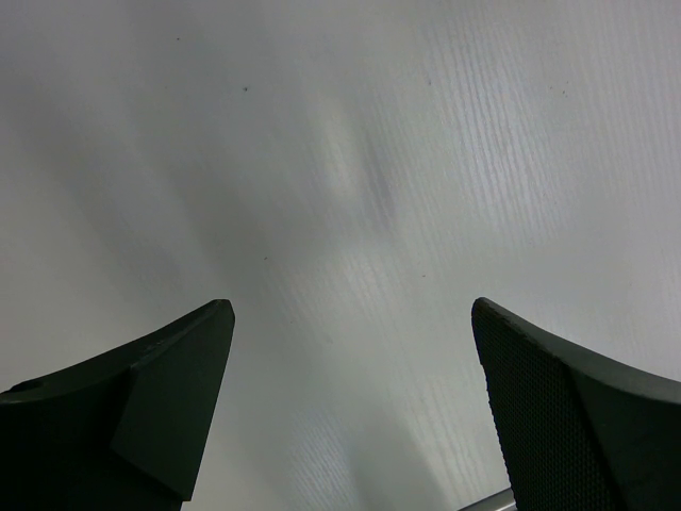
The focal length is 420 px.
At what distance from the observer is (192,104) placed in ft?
0.608

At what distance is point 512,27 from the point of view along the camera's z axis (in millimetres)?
194

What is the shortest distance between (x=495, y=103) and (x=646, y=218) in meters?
0.117

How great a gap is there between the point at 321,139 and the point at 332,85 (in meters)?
0.025

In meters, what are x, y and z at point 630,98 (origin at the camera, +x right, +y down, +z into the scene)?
(0.147, -0.082, 0.213)

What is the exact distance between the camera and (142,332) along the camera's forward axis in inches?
8.47

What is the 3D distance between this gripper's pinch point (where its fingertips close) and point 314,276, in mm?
72

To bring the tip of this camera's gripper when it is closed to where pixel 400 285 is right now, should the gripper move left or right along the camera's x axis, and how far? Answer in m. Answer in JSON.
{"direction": "right", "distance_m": 0.029}

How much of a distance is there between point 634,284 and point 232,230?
0.778 feet

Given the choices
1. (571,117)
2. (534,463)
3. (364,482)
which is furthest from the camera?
(364,482)

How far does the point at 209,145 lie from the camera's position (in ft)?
0.628

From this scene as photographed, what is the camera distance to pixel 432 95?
0.198m

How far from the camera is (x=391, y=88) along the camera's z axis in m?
0.195

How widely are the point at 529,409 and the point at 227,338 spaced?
0.316 feet

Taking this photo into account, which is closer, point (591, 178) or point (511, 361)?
point (511, 361)

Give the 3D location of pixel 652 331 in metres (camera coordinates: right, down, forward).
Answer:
(0.196, 0.048, 0.262)

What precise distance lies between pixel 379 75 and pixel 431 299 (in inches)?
4.73

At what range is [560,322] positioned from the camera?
25.0cm

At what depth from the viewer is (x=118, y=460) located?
0.259 feet

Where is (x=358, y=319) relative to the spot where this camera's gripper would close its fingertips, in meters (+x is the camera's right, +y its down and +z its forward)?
(0.006, 0.016, 0.081)

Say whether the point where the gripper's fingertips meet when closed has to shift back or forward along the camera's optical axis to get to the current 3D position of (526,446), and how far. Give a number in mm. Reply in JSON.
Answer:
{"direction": "back", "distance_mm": 47}

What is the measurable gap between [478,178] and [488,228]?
28 millimetres

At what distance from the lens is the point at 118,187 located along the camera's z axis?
0.192m

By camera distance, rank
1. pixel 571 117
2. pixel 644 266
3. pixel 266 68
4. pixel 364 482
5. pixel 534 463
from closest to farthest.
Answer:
pixel 534 463, pixel 266 68, pixel 571 117, pixel 644 266, pixel 364 482

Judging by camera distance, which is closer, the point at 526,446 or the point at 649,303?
the point at 526,446

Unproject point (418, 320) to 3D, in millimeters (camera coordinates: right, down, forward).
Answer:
(41, 37, 236)
